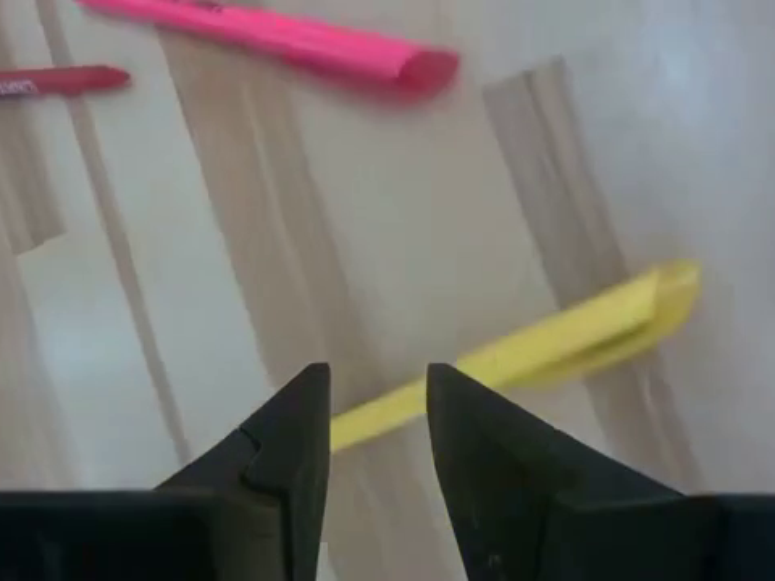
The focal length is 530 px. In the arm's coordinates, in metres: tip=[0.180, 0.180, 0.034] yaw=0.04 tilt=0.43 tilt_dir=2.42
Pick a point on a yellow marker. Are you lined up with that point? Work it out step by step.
Yellow marker: pixel (520, 359)
Where the gripper would land: (416, 346)
Gap right in the image ~ 0.028 m
Gap up in the image ~ 0.000 m
Image right, in the arm's axes = (cos(yaw), sin(yaw)) = (cos(0.04), sin(0.04)) = (0.999, 0.040)
Image up, in the arm's axes = (-sin(yaw), cos(yaw)) = (-0.040, 0.999)
Move = gap right * image right + gap up * image up = 0.028 * (0.999, 0.040) + 0.000 * (-0.040, 0.999) = (0.028, 0.001) m
Goal = tip + move = (0.180, 0.180) + (0.028, 0.001) = (0.208, 0.181) m
Length of the move = sqrt(0.028**2 + 0.001**2) = 0.028 m
Lined up (within 0.02 m)? 0.028 >= 0.02, so no
